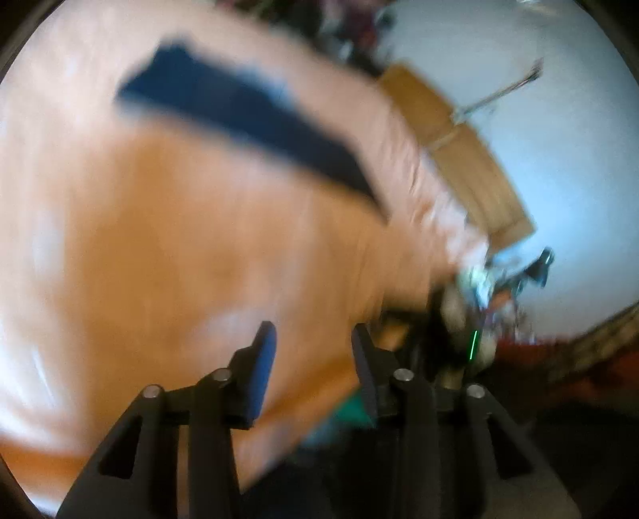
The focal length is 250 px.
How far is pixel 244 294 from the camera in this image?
212mm

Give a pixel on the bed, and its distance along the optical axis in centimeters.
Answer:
[159,247], 16.5 centimeters

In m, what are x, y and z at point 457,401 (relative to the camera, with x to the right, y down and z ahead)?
(0.047, 0.046, 0.064)

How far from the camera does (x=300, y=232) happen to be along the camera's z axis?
1.027 feet

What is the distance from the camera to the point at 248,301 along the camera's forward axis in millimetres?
212

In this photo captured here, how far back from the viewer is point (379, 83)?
1.351m

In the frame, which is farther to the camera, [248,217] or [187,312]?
[248,217]

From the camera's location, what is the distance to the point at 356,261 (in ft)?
1.273

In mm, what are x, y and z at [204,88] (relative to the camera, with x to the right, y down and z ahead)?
(-175, -275, 281)

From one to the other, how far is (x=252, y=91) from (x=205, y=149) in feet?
0.871

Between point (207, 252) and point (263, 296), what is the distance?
0.218ft

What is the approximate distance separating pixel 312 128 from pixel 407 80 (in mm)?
1343

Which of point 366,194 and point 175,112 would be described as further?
point 366,194

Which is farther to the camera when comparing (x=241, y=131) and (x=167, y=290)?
(x=241, y=131)

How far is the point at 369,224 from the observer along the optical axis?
49.3 centimetres

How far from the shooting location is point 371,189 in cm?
60.9

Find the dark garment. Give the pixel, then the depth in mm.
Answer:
[248, 116], 340 mm

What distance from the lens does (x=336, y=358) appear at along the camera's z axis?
10.45 inches

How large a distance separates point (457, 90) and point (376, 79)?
0.563 metres
